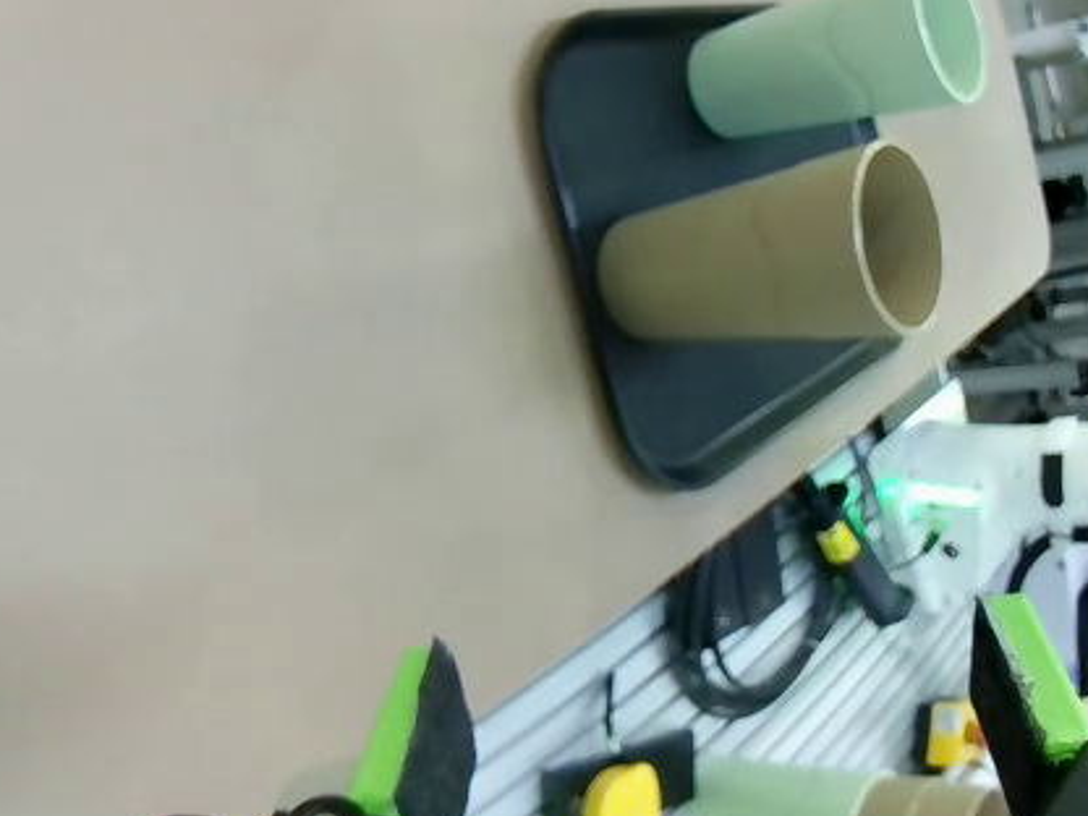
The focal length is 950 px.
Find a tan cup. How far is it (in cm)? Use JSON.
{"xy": [822, 249], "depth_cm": 38.5}
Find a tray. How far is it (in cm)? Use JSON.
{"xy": [626, 139], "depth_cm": 51.5}
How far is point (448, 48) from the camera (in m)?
0.429
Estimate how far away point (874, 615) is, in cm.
87.5
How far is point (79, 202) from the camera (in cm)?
29.3
